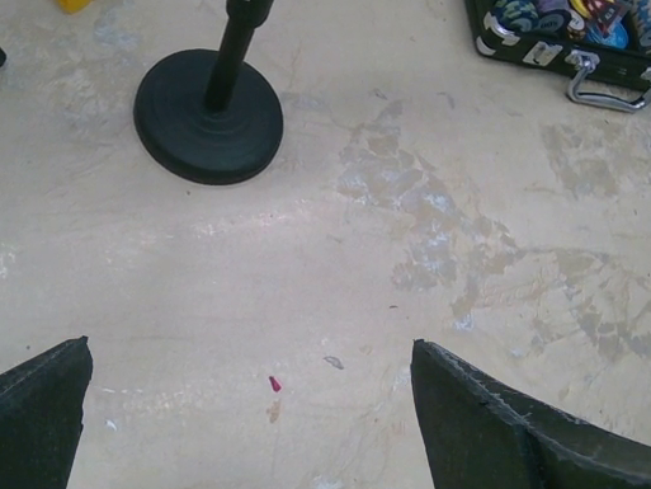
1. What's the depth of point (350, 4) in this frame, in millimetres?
About 508mm
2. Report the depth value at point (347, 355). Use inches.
About 14.7in
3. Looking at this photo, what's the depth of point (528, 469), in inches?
About 3.2in
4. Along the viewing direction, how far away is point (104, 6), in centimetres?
About 40.8cm
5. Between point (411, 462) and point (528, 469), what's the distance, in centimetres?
About 30.3cm
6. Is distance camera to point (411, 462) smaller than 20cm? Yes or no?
No
